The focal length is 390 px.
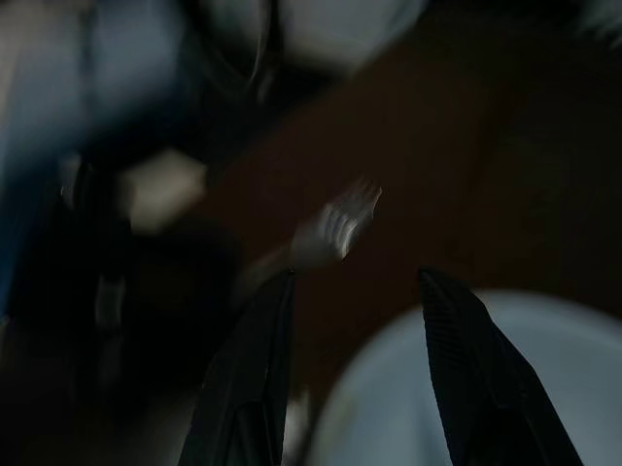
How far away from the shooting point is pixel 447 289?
9.3 centimetres

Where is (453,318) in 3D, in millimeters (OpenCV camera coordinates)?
(29, 18, 83)

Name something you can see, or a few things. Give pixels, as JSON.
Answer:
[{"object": "fork", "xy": [334, 228]}]

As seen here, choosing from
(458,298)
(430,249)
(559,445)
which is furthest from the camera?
(430,249)

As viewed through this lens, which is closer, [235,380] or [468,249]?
[235,380]

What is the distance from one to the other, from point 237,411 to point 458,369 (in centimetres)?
4.3

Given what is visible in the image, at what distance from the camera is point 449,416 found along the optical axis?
82mm

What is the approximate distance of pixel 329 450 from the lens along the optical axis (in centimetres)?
17.2

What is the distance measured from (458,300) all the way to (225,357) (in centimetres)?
5.2

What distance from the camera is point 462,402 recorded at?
0.075 metres

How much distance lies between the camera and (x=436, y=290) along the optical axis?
94 millimetres

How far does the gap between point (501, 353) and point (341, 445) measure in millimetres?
123

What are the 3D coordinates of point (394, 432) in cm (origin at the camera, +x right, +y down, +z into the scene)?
(3.5, 8.9, 17.5)

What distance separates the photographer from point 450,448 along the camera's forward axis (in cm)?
8.0

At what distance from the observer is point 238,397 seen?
0.067 meters

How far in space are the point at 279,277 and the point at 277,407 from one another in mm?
33

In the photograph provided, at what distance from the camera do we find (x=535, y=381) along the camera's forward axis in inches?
2.82
